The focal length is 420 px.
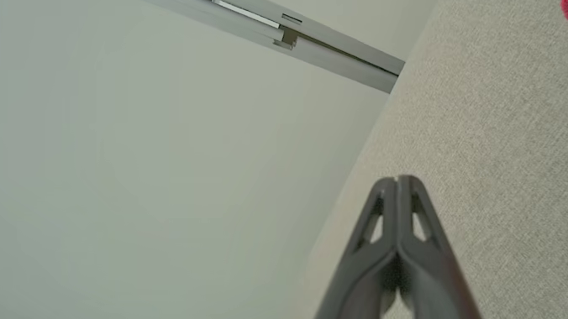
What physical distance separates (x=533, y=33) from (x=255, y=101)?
627 mm

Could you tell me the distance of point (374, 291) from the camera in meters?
0.072

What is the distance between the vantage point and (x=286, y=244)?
1.021m

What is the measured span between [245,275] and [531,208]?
0.942 metres

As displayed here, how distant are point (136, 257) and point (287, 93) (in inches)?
21.04

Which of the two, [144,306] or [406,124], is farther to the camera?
[144,306]

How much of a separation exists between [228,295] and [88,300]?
1.055 ft

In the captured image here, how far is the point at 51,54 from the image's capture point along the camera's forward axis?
0.796 m

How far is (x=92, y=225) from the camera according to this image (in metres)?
0.997

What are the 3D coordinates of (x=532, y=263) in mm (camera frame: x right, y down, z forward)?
(127, 54, 193)

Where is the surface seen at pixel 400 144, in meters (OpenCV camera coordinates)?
(0.111, -0.014, 0.386)

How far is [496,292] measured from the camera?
0.698 ft

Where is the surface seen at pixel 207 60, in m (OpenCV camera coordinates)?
(-0.130, -0.176, 0.792)

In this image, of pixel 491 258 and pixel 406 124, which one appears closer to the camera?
pixel 491 258

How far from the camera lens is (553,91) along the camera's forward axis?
0.206 meters

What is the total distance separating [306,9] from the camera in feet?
2.392

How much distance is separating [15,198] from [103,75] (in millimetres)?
343

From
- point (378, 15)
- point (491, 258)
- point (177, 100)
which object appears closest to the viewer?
point (491, 258)

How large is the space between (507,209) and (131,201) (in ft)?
2.827

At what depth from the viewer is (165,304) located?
1127mm

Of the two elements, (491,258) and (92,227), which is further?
(92,227)

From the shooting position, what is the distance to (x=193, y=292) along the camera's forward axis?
3.632ft

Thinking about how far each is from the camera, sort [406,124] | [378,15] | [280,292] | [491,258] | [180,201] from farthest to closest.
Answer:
[280,292], [180,201], [378,15], [406,124], [491,258]
